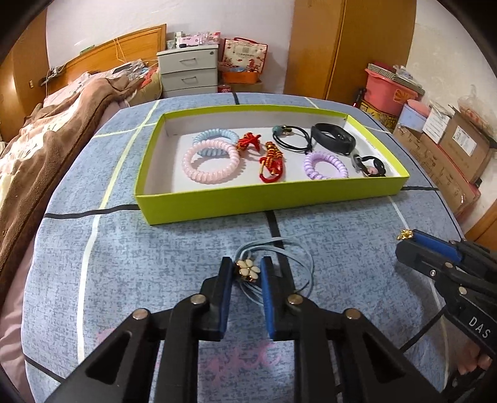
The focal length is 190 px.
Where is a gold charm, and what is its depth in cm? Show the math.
Location: (247, 270)
Opposite edges: (238, 260), (256, 279)
Size in pixels = √((256 − 238)² + (279 − 260)²) = 26 px
Physical size ≈ 1.7 cm
Distance = focal length × physical size / size in pixels = 190 × 1.7 / 26 = 12.4 cm
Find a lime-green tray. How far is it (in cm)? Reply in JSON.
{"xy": [180, 206], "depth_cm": 12.8}
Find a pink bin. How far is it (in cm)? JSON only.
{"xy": [387, 95], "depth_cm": 65.2}
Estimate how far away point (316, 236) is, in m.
0.143
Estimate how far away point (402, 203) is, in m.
0.176
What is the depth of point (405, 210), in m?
0.170
